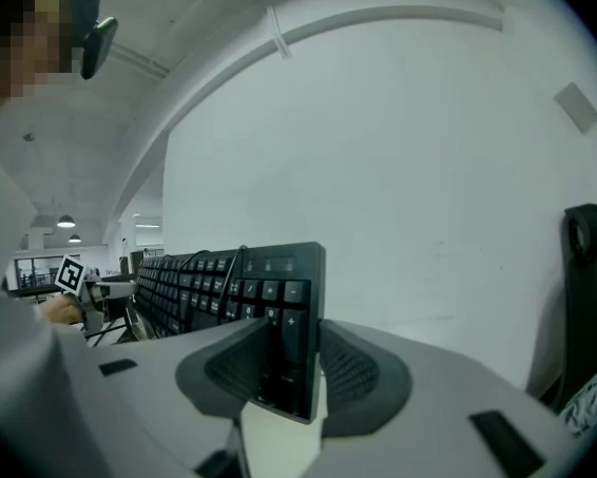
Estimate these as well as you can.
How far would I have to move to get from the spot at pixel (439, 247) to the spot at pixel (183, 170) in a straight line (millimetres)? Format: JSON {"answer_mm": 1281}
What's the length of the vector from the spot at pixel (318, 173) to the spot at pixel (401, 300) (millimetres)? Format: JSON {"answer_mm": 459}
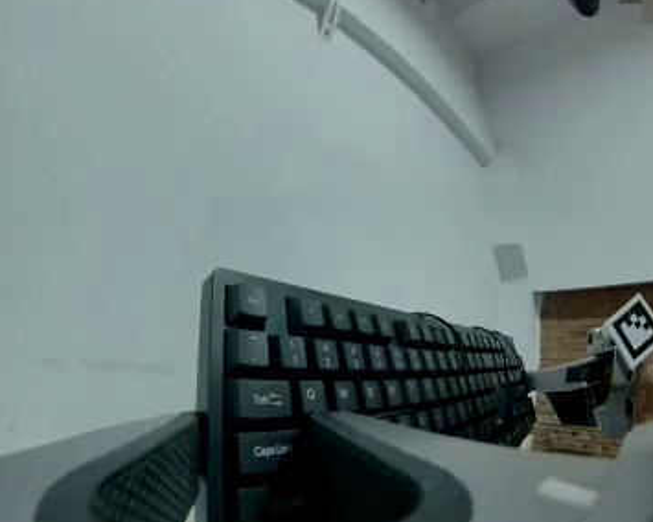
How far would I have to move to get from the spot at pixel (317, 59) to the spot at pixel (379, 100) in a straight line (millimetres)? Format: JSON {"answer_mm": 278}
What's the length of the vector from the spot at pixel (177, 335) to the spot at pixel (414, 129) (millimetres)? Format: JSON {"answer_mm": 1093}
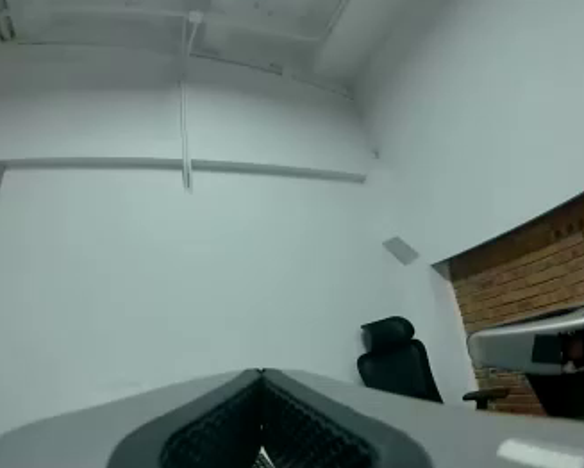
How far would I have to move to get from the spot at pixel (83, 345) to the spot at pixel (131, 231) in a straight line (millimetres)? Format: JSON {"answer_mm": 577}
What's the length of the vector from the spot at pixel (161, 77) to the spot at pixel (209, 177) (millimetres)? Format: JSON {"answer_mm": 879}
